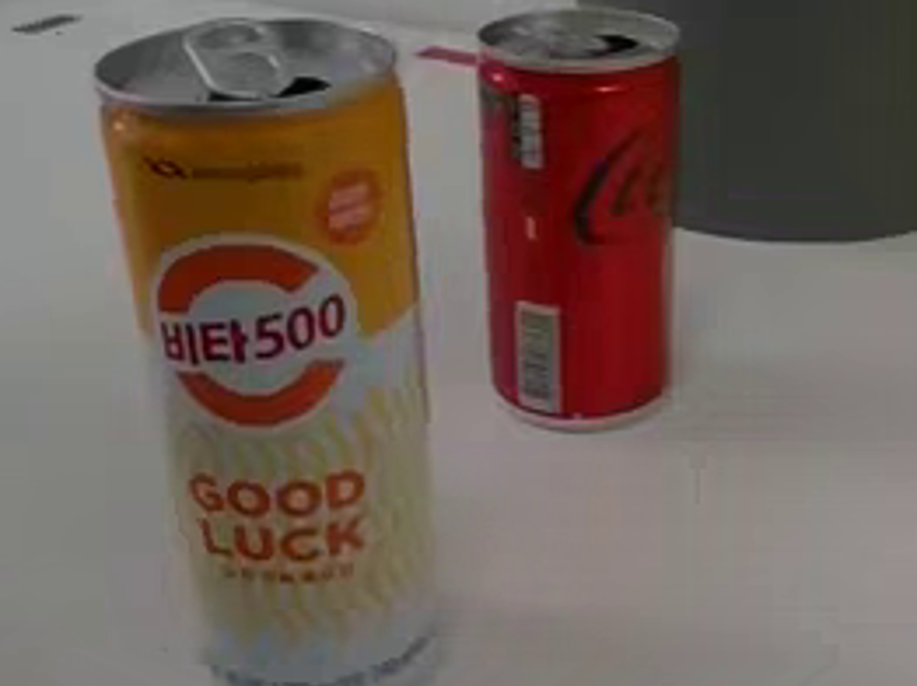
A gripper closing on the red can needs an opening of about 50 mm.
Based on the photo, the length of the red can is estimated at 113 mm.
